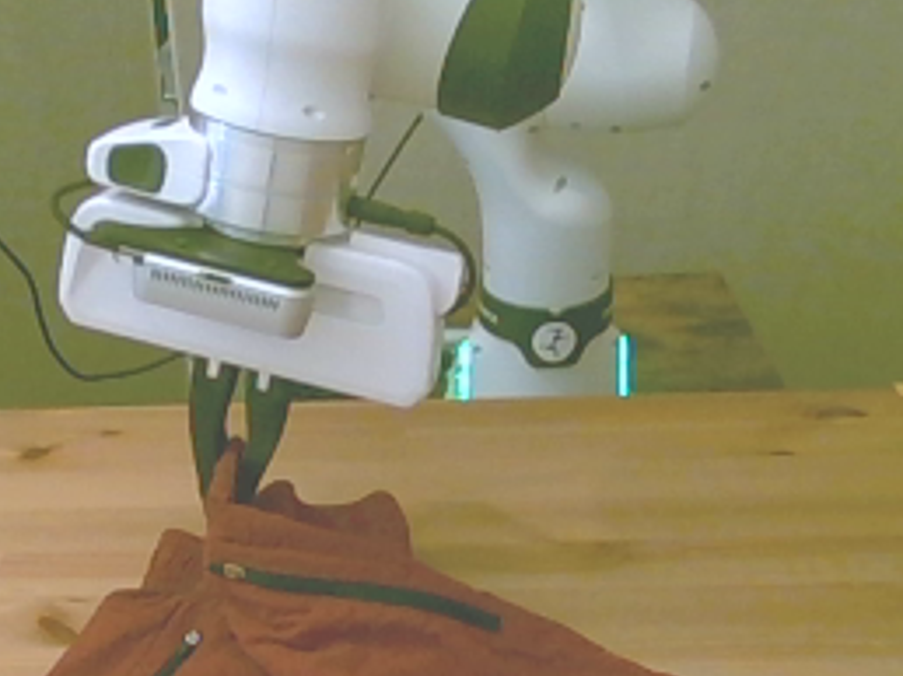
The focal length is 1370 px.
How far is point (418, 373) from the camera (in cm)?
68.5
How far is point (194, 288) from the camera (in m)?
0.695
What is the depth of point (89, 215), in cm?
68.6
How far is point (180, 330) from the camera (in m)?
0.706
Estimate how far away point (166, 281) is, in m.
0.697
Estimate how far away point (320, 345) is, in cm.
69.1
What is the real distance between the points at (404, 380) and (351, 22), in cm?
17.2
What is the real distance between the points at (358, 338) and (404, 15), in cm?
15.8
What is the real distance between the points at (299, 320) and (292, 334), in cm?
0.8
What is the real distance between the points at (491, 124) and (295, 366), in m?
0.160
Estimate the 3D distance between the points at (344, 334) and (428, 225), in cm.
6.8
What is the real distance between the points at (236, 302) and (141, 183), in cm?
7.5
